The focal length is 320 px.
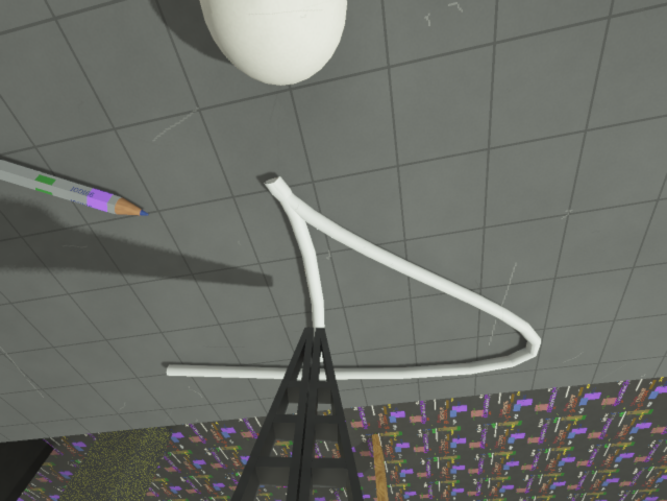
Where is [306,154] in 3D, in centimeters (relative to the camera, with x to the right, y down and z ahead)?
(-1.1, -3.9, 13.1)

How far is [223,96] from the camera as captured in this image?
0.393 ft

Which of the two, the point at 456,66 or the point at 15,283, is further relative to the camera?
the point at 15,283

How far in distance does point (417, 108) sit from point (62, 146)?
14.5 centimetres

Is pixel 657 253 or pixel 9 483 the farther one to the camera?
pixel 9 483

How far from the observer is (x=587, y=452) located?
1785mm

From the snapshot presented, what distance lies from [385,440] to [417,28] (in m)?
2.021

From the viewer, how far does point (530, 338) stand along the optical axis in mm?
175

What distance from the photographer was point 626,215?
142 millimetres

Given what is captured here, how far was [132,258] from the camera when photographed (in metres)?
0.160

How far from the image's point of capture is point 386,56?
11.2 cm

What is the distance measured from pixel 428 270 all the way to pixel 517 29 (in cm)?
10.1

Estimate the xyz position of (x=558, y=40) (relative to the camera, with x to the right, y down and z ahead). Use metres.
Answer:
(0.077, -0.072, 0.108)

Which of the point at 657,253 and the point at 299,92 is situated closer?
the point at 299,92

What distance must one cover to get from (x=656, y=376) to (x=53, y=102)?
34.8 centimetres

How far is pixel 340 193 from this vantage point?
139 millimetres

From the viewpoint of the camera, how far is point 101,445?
1553 mm

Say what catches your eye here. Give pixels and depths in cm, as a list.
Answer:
- ball [276,36]: 7.8 cm
